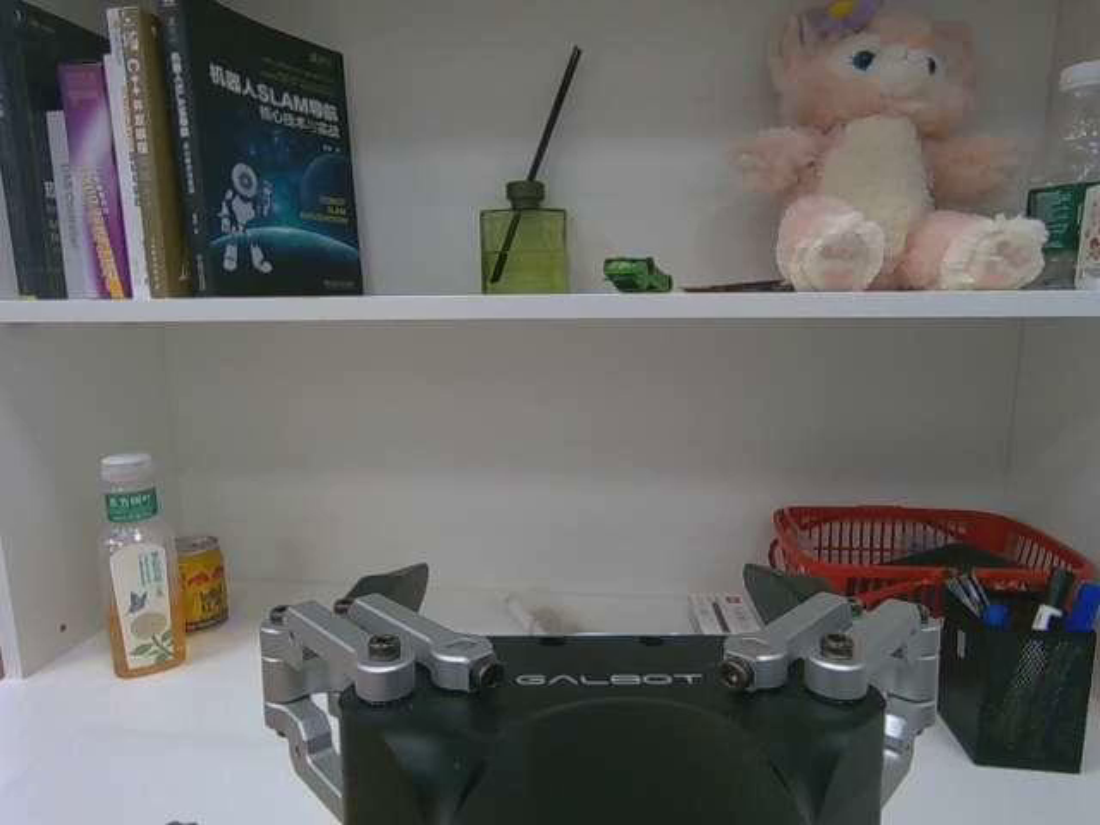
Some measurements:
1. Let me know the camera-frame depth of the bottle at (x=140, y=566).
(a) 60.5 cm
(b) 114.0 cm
(a)
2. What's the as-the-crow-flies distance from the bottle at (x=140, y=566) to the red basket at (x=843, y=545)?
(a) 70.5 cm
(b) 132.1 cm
(a)
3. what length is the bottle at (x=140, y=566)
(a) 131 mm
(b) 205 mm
(b)
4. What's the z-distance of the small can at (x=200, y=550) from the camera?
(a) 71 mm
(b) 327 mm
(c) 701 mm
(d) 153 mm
(c)
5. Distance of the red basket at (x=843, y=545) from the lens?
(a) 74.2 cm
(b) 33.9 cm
(a)
